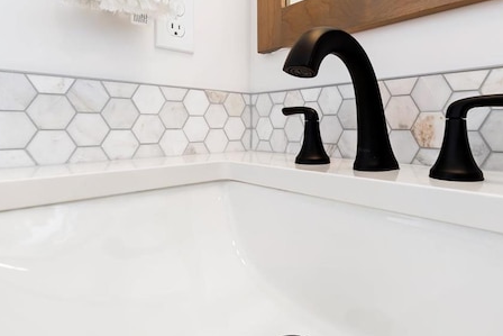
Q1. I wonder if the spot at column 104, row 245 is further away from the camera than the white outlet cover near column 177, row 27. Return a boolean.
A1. false

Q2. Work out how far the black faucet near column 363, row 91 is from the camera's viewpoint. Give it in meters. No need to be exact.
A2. Approximately 0.51 meters.

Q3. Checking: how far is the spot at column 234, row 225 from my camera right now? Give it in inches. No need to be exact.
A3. The spot at column 234, row 225 sits about 22 inches away.

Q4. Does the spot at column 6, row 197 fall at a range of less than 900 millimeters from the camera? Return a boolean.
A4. true

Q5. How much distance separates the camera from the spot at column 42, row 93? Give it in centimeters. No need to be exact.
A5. About 59 centimeters from the camera.

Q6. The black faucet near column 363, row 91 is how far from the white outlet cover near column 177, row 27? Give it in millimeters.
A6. Just about 393 millimeters.

